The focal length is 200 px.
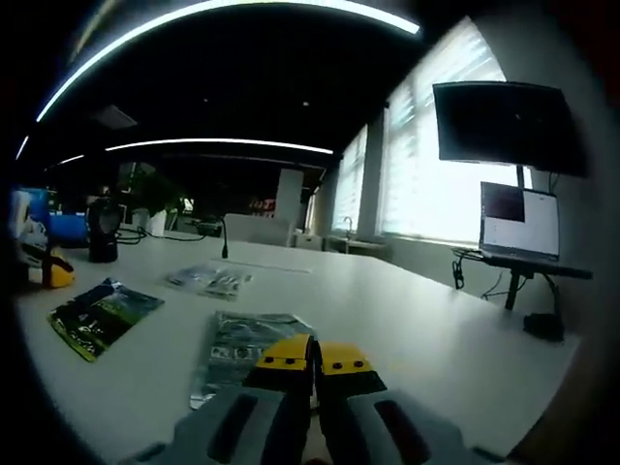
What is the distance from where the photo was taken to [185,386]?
9.3cm

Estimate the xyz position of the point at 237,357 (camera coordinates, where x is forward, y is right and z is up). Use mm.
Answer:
(146, -73, -104)

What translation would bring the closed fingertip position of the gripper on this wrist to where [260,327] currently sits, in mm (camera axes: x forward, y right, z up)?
(81, -80, -45)

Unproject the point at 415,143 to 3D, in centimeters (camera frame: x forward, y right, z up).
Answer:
(163.8, 87.8, 89.1)

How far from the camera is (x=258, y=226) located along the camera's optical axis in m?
1.230

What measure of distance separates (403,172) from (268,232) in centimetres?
140.9

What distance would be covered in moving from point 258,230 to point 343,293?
3.093 feet

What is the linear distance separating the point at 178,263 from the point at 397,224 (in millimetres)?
1825

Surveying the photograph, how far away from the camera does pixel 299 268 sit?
1.898 feet

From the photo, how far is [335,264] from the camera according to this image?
705 mm

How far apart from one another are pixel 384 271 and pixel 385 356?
0.514 meters

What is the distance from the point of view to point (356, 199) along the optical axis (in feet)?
10.576

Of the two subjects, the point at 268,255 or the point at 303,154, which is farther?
the point at 303,154

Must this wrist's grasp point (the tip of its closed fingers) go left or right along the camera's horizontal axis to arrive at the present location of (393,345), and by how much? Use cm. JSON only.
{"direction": "right", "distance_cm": 7.4}

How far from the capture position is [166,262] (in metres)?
0.379

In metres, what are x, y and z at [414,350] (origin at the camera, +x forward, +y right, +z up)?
(0.197, 0.108, -0.130)

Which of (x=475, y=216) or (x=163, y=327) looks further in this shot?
(x=475, y=216)

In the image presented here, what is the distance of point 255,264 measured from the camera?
53.9 centimetres

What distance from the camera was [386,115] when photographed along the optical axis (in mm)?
2209

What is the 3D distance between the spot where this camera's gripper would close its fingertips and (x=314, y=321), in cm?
14.2

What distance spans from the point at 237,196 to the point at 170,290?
15.759 ft

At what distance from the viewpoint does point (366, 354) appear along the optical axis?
18.8 centimetres

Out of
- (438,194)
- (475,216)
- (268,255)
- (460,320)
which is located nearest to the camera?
(460,320)

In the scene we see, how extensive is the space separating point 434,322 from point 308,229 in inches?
187.20

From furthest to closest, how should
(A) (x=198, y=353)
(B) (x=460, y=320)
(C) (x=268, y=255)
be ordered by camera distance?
(C) (x=268, y=255)
(B) (x=460, y=320)
(A) (x=198, y=353)

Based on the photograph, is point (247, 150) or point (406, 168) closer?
point (406, 168)

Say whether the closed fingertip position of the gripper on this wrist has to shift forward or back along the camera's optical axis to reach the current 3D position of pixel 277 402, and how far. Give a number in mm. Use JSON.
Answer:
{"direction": "back", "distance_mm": 79}
